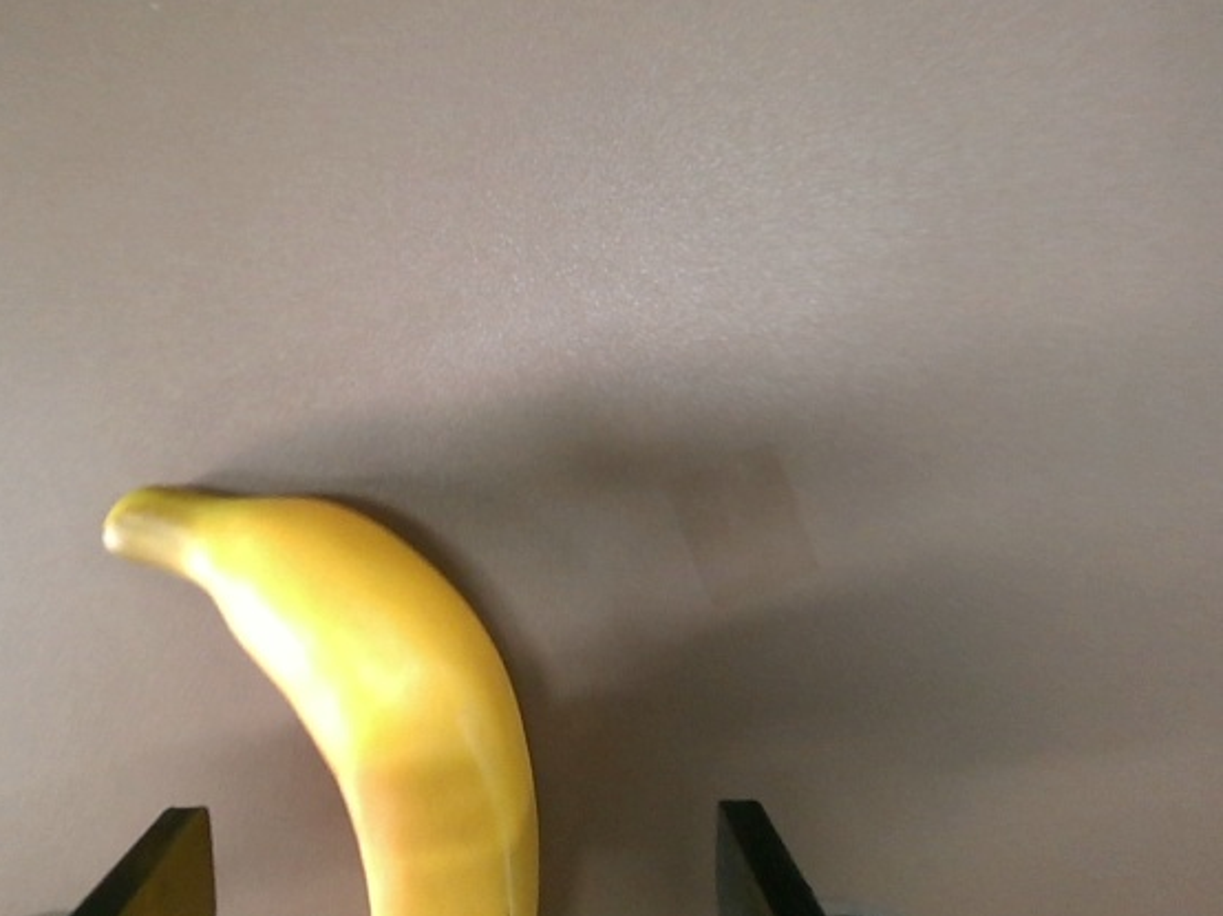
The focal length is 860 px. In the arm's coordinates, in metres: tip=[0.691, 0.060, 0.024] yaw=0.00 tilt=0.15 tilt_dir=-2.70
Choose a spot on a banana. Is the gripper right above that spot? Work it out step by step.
Banana: at (407, 733)
Where the gripper would land: (469, 823)
Gap right in the image ≈ -0.012 m
Gap up in the image ≈ 0.018 m
Image right, in the arm's axes = (cos(yaw), sin(yaw)) = (cos(0.00), sin(0.00)) = (1.000, 0.000)
Image up, in the arm's axes = (-sin(yaw), cos(yaw)) = (0.000, 1.000)
Move = gap right × image right + gap up × image up = -0.012 × (1.000, 0.000) + 0.018 × (0.000, 1.000) = (-0.012, 0.018) m
Goal = tip + move = (0.691, 0.060) + (-0.012, 0.018) = (0.679, 0.078) m
Distance to move = √((-0.012)² + 0.018²) = 0.022 m
Lined up (within 0.02 m)? 0.022 ≥ 0.02, so no
